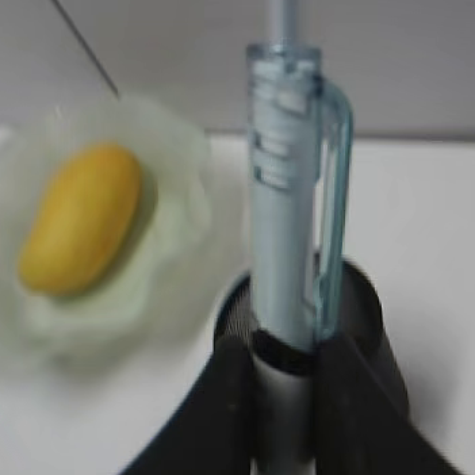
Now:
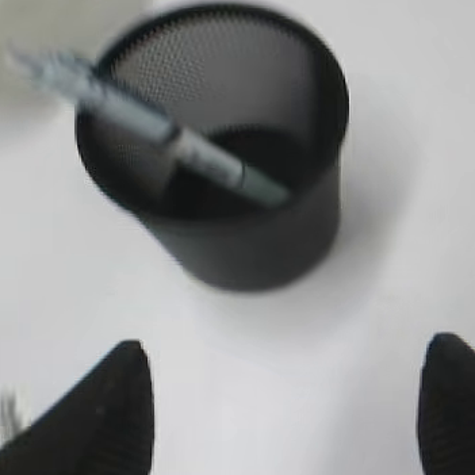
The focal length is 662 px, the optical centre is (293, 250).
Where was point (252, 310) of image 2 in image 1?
hidden
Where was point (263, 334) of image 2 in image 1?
hidden
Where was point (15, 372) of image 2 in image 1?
out of view
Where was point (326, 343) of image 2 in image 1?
hidden
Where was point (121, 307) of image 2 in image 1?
hidden
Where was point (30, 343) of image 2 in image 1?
out of view
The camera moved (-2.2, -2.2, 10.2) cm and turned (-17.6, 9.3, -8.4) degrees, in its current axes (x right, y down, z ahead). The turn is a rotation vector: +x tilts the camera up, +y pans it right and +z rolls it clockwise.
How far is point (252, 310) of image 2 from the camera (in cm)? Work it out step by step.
In image 1: hidden, so can't triangulate
Depth by eye ≈ 27.9 cm
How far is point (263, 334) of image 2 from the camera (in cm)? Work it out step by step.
In image 1: hidden, so can't triangulate
Depth by eye ≈ 27.4 cm
